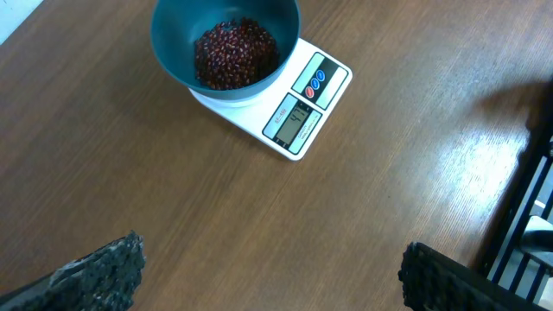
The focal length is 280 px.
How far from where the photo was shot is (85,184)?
15.00 inches

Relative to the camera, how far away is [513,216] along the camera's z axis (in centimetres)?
34.8

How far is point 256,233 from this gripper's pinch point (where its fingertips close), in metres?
0.276

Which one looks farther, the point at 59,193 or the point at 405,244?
the point at 59,193

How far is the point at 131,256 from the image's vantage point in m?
0.088

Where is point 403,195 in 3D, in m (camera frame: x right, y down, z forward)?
(0.166, 0.052, 0.369)

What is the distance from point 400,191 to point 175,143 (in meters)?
0.312

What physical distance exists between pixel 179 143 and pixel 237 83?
118 mm

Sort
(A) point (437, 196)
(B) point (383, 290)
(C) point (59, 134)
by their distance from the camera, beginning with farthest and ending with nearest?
(C) point (59, 134) → (A) point (437, 196) → (B) point (383, 290)

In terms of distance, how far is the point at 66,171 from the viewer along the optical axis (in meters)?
0.385

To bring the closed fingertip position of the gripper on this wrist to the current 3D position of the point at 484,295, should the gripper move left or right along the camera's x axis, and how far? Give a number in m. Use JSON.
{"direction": "right", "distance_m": 0.048}

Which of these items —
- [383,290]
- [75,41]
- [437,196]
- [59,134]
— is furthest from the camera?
[75,41]

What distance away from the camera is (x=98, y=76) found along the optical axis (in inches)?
16.38

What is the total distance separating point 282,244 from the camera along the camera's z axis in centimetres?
35.9

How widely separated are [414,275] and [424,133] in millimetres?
341

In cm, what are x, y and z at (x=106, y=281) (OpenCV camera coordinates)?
(-4.6, 3.4, 7.5)

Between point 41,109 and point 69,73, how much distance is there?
0.066 m

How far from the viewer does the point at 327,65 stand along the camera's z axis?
0.389 meters

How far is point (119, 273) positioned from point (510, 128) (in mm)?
485

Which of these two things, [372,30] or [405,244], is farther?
[372,30]

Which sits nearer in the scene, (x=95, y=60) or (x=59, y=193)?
(x=59, y=193)

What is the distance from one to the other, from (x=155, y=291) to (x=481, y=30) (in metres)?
0.589

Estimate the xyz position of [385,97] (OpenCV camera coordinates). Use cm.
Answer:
(15.5, -8.4, 39.9)

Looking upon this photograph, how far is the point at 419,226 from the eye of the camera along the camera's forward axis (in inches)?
14.18

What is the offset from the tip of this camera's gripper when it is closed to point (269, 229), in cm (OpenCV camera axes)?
(-1.0, 6.1, 26.8)

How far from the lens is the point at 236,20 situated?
0.383m

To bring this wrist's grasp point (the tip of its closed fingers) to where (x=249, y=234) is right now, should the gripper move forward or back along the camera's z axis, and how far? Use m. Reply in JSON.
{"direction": "forward", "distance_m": 0.267}
